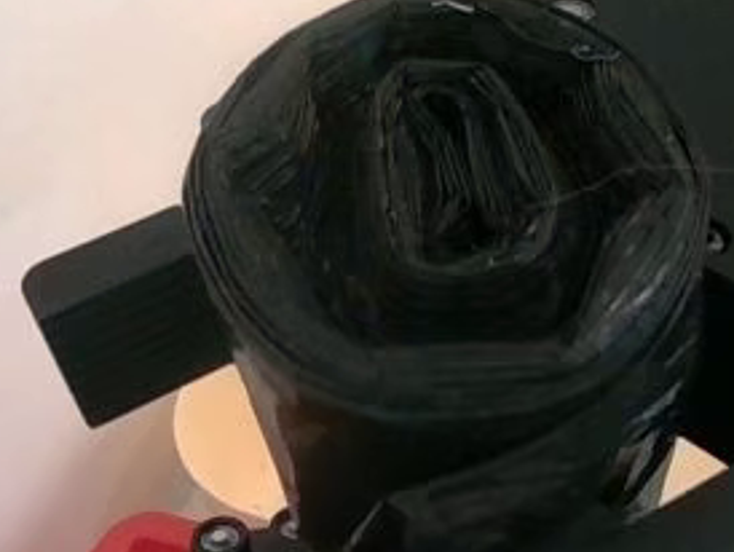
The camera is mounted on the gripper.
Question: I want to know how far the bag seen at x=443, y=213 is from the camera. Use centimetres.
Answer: Roughly 9.9 cm.

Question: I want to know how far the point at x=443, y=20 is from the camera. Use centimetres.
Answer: Roughly 11.0 cm.

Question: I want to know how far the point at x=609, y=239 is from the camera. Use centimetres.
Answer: Roughly 9.3 cm.

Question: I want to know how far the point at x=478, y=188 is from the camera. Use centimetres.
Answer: Roughly 10.0 cm.

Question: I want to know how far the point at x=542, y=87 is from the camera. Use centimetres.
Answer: Roughly 10.4 cm.

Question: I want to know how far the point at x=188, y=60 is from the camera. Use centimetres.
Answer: Roughly 41.2 cm.

